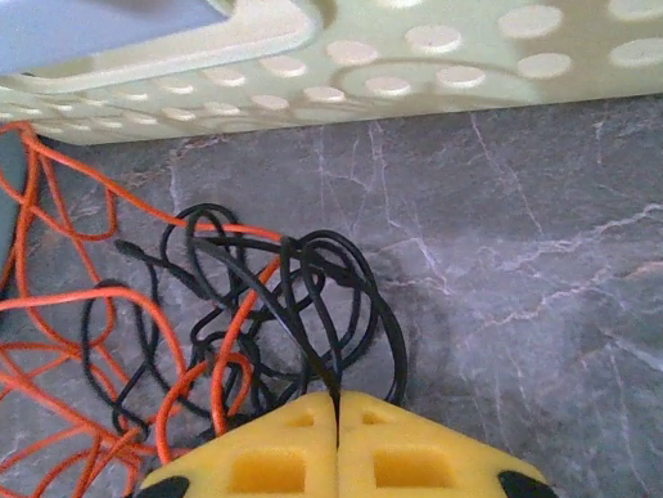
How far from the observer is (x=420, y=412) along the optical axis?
0.357 feet

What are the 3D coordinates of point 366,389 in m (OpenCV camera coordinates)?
(0.008, 0.032, 0.116)

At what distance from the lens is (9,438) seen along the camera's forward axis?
7.05 inches

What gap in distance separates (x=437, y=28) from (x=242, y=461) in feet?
0.23

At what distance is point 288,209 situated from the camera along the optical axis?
134 mm

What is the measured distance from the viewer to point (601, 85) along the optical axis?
89mm

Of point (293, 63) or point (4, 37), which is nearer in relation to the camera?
point (4, 37)

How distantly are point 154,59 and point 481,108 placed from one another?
6.7cm

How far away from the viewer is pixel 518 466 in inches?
2.61

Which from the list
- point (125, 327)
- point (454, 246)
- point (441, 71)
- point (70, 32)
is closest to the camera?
point (70, 32)

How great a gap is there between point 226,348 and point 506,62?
7.9cm

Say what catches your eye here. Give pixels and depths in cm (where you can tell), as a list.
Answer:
- grey desk (565, 283): 9.8 cm
- cables (243, 309)

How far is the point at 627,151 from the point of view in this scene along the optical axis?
0.314 ft

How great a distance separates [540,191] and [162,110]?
0.09 m

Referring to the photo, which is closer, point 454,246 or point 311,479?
point 311,479

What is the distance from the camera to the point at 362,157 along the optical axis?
0.12 metres

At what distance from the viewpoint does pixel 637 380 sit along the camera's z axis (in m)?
0.09

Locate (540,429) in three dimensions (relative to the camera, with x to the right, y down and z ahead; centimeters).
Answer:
(4.0, 3.5, 9.7)
